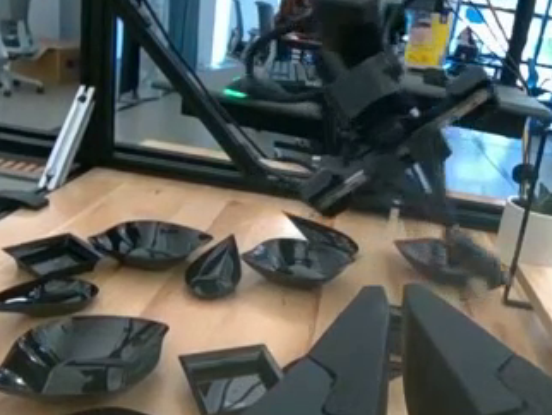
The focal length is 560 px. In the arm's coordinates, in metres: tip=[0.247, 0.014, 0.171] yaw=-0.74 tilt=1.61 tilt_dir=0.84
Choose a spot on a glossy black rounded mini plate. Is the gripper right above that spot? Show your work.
Glossy black rounded mini plate: pixel (84, 355)
Where the gripper would land: below the image
Offset right in the image ~ -0.143 m
Offset up in the image ~ 0.189 m
Image right, in the arm's axes = (cos(yaw), sin(yaw)) = (cos(-0.74), sin(-0.74)) = (0.738, -0.674)
Image up, in the arm's axes = (-sin(yaw), cos(yaw)) = (0.674, 0.738)
Move = offset right * image right + offset up * image up = -0.143 * (0.738, -0.674) + 0.189 * (0.674, 0.738) = (0.022, 0.236) m
Target = tip + move = (0.247, 0.014) + (0.022, 0.236) = (0.269, 0.250) m
Distance to move = sqrt(0.022**2 + 0.236**2) = 0.237 m
Lined up (within 0.02 m)? 0.237 >= 0.02, so no
